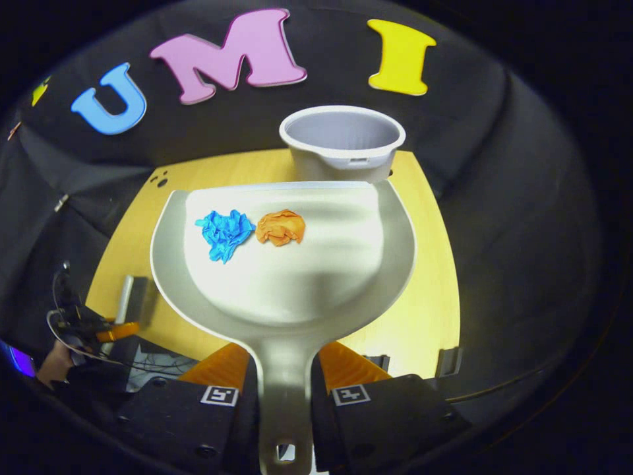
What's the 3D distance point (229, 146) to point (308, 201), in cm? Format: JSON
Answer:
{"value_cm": 61.3}
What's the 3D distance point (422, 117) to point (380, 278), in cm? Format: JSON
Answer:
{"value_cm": 61.6}
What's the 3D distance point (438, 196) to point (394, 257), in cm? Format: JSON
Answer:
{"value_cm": 77.3}
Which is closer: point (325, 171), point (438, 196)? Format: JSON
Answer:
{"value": "point (325, 171)"}
